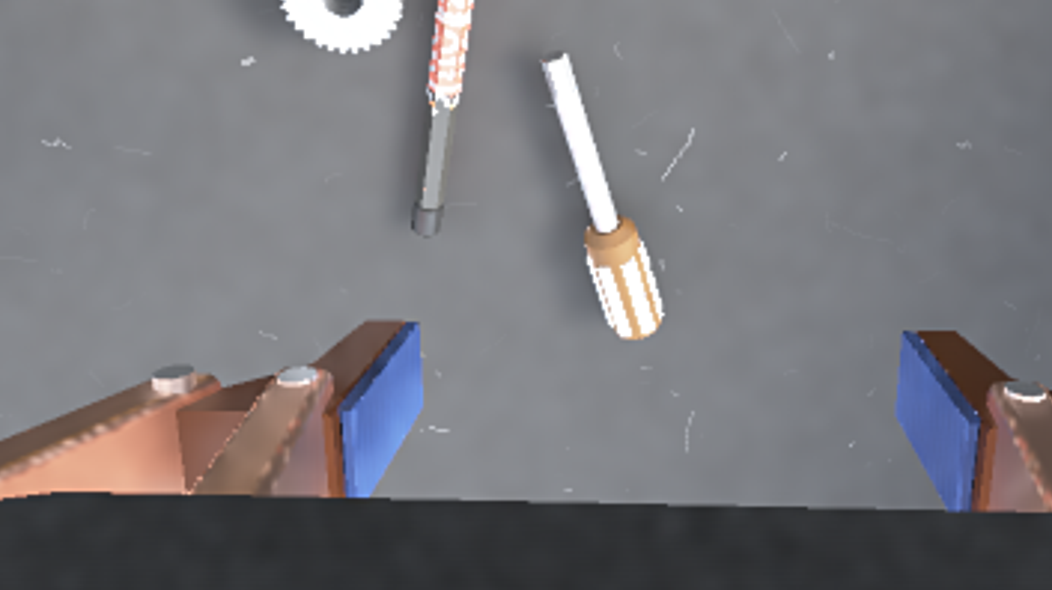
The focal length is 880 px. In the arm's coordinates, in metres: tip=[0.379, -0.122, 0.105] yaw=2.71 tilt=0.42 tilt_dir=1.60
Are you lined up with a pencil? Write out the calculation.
Pencil: at (448, 64)
Spot straight below the gripper: (571, 37)
Gap right in the image ≈ -0.033 m
Gap up in the image ≈ -0.001 m
Image right, in the arm's axes = (cos(yaw), sin(yaw)) = (cos(2.71), sin(2.71)) = (-0.908, 0.418)
Image up, in the arm's axes = (-sin(yaw), cos(yaw)) = (-0.418, -0.908)
Move = gap right · image right + gap up · image up = -0.033 · (-0.908, 0.418) + (-0.001) · (-0.418, -0.908) = (0.030, -0.013) m
Target = tip + move = (0.379, -0.122) + (0.030, -0.013) = (0.409, -0.135) m
Distance to move = √(0.030² + (-0.013)²) = 0.033 m
Lined up (within 0.02 m)? 0.033 ≥ 0.02, so no
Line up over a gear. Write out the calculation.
Gear: at (335, 7)
Spot straight below the gripper: (571, 37)
Gap right in the image ≈ -0.056 m
Gap up in the image ≈ 0.017 m
Image right, in the arm's axes = (cos(yaw), sin(yaw)) = (cos(2.71), sin(2.71)) = (-0.908, 0.418)
Image up, in the arm's axes = (-sin(yaw), cos(yaw)) = (-0.418, -0.908)
Move = gap right · image right + gap up · image up = -0.056 · (-0.908, 0.418) + 0.017 · (-0.418, -0.908) = (0.044, -0.039) m
Target = tip + move = (0.379, -0.122) + (0.044, -0.039) = (0.423, -0.161) m
Distance to move = √(0.044² + (-0.039)²) = 0.059 m
Lined up already (within 0.02 m)? 0.059 ≥ 0.02, so no
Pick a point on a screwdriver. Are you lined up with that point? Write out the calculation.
Screwdriver: at (609, 230)
Spot straight below the gripper: (571, 37)
Gap right in the image ≈ 0.007 m
Gap up in the image ≈ -0.056 m
Image right, in the arm's axes = (cos(yaw), sin(yaw)) = (cos(2.71), sin(2.71)) = (-0.908, 0.418)
Image up, in the arm's axes = (-sin(yaw), cos(yaw)) = (-0.418, -0.908)
Move = gap right · image right + gap up · image up = 0.007 · (-0.908, 0.418) + (-0.056) · (-0.418, -0.908) = (0.017, 0.054) m
Target = tip + move = (0.379, -0.122) + (0.017, 0.054) = (0.396, -0.068) m
Distance to move = √(0.017² + 0.054²) = 0.057 m
Lined up (within 0.02 m)? 0.057 ≥ 0.02, so no
